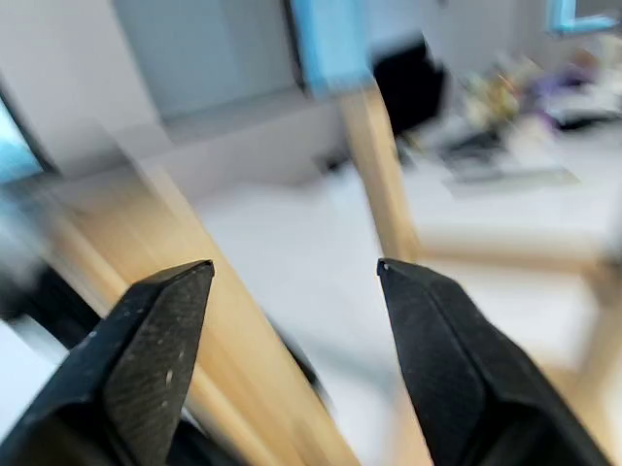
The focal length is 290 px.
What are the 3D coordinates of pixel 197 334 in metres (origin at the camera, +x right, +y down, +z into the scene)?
(-0.034, 0.026, 0.092)

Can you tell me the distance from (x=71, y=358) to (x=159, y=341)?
16 mm

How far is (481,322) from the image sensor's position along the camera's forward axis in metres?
0.060

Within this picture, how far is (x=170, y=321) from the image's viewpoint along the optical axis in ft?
0.236

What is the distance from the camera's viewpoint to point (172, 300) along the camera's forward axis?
73mm

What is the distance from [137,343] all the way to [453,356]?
0.063 meters

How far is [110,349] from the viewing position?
0.185 ft

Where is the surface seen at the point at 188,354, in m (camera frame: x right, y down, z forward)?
(-0.034, 0.030, 0.085)

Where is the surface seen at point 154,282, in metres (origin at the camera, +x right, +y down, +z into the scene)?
(-0.038, 0.008, 0.073)

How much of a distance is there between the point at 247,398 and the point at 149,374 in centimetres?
4.5

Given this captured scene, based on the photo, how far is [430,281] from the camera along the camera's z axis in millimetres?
72

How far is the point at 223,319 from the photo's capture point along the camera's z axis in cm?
9.4

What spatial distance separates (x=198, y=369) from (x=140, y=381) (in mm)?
27

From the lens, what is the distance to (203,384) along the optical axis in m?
0.086

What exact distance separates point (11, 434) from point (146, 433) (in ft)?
0.079

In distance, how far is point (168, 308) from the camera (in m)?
0.071

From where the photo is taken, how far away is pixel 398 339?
0.086 meters
